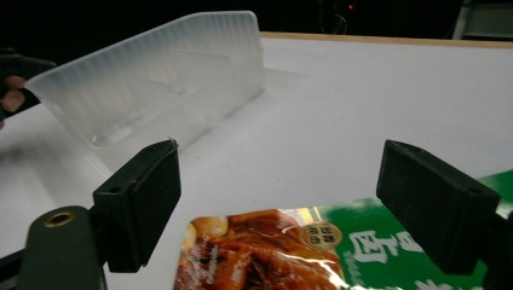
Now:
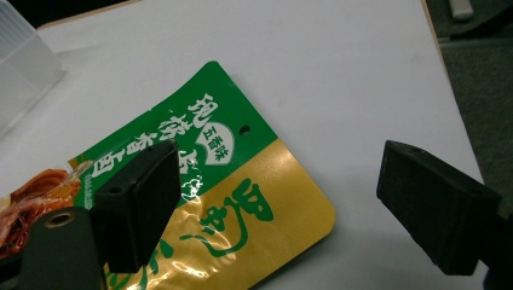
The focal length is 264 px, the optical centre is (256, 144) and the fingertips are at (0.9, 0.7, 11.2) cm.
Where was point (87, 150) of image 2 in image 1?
[323, 206]
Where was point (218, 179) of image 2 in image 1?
out of view
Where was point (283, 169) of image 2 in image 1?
out of view
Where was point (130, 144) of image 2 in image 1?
[401, 233]
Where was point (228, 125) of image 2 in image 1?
out of view
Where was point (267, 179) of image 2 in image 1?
out of view
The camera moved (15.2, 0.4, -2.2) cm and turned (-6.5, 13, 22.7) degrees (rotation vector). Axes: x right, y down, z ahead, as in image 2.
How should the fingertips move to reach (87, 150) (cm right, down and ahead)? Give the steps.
Same point in image 1: (323, 206)
Lens distortion: small
With the camera's turn undone = (323, 206) rotated by (6.5, -13, -22.7) degrees = (274, 157)
Shift in x = 274 − 87 = 187 px
Pixels from centre = 274 − 256 = 18 px
Depth = (focal length × move right − pixels from centre × move ahead) ÷ shift = (264 × 15.2 − 18 × (-2.2)) ÷ 187 = (4012.8 − (-39.6)) ÷ 187 = 4052.4 ÷ 187 = 21.7 cm
Right of the camera = (x − centre x) × depth ÷ focal length = (87 − 256) × 21.7 ÷ 264 = -13.9 cm
Down from the camera = (y − centre y) × depth ÷ focal length = (150 − 144) × 21.7 ÷ 264 = 0.5 cm
Offset = (right, down, depth) − fingertips = (-13.9, 0.5, 21.7) − (0.9, 0.7, 11.2) = (-14.8, -0.2, 10.5) cm
Would the fingertips close on that exact spot? no
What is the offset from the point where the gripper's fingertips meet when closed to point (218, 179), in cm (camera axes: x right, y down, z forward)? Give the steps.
Same point in image 1: out of view, so can't triangulate
Depth ≈ 15.5 cm
Right of the camera = (x − centre x) × depth ÷ focal length = (218 − 256) × 15.5 ÷ 264 = -2.2 cm
Down from the camera = (y − centre y) × depth ÷ focal length = (179 − 144) × 15.5 ÷ 264 = 2.1 cm
Offset = (right, down, depth) − fingertips = (-2.2, 2.1, 15.5) − (0.9, 0.7, 11.2) = (-3.1, 1.4, 4.3) cm
Would the fingertips close on that exact spot? no
